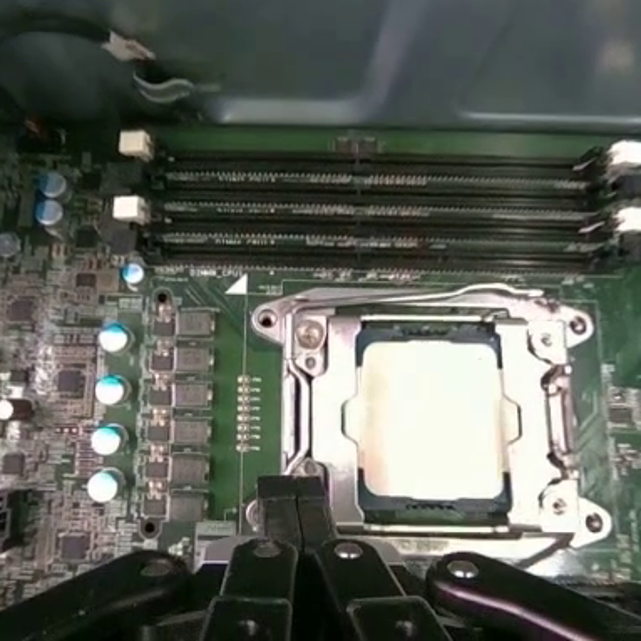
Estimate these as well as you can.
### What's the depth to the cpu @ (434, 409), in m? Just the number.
0.19

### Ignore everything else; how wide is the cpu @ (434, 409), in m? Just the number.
0.04

